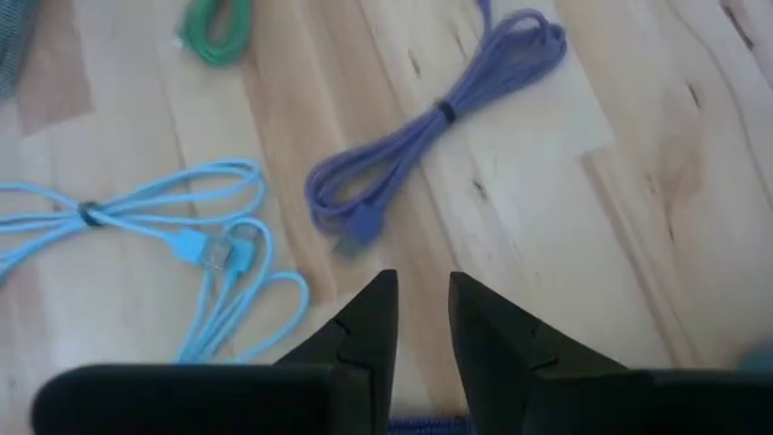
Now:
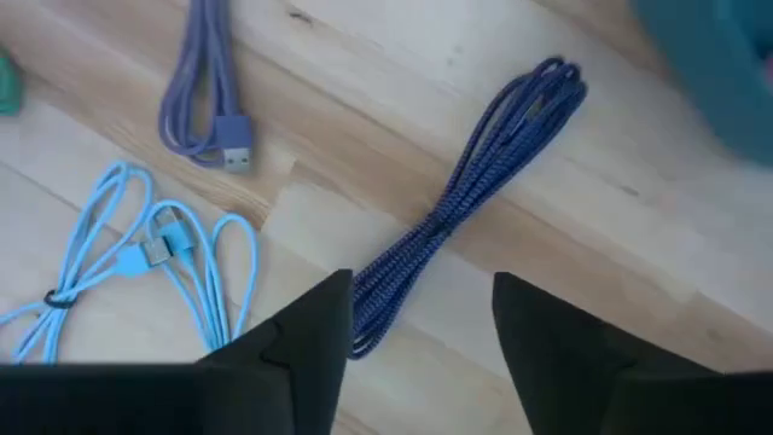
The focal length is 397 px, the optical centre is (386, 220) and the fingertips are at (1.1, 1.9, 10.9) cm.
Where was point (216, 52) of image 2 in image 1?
[405, 159]
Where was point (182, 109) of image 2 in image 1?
[341, 175]
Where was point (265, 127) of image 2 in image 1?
[387, 237]
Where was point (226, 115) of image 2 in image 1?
[371, 207]
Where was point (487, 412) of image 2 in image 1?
out of view
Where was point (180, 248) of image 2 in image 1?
[235, 267]
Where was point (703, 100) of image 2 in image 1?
out of view
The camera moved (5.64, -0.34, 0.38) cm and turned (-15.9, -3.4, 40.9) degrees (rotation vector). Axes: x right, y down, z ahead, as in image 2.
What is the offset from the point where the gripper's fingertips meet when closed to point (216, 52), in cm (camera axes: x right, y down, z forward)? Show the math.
Match in image 1: (405, 159)
Lens distortion: small
Corrected for the turn = (405, 159) rotated by (15.9, 3.4, -40.9) degrees = (341, 42)
Parallax in x = 341 - 216 = 125 px
Pixels from centre = 341 - 386 = -45 px
Depth = (focal length × move right - pixels from centre × move ahead) / parallax = (397 × 5.64 - (-45) × 0.38) / 125 = (2239.08 - (-17.1)) / 125 = 2256.18 / 125 = 18.0 cm
Right of the camera = (x - centre x) × depth / focal length = (216 - 386) × 18.0 / 397 = -7.7 cm
Down from the camera = (y - centre y) × depth / focal length = (52 - 220) × 18.0 / 397 = -7.6 cm
Offset = (right, down, depth) - fingertips = (-7.7, -7.6, 18.0) - (1.1, 1.9, 10.9) = (-8.8, -9.5, 7.1) cm
If I closed now, would that point be between the fingertips? no
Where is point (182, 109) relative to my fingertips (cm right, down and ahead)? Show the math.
Match in image 1: (341, 175)
Lens distortion: small
Corrected for the turn = (341, 175) rotated by (15.9, 3.4, -40.9) degrees = (302, 103)
Parallax in x = 302 - 182 = 120 px
Pixels from centre = 302 - 386 = -84 px
Depth = (focal length × move right - pixels from centre × move ahead) / parallax = (397 × 5.64 - (-84) × 0.38) / 120 = (2239.08 - (-31.92)) / 120 = 2271 / 120 = 18.9 cm
Right of the camera = (x - centre x) × depth / focal length = (182 - 386) × 18.9 / 397 = -9.7 cm
Down from the camera = (y - centre y) × depth / focal length = (109 - 220) × 18.9 / 397 = -5.3 cm
Offset = (right, down, depth) - fingertips = (-9.7, -5.3, 18.9) - (1.1, 1.9, 10.9) = (-10.8, -7.2, 8.0) cm
If I closed now, would that point be between the fingertips? no
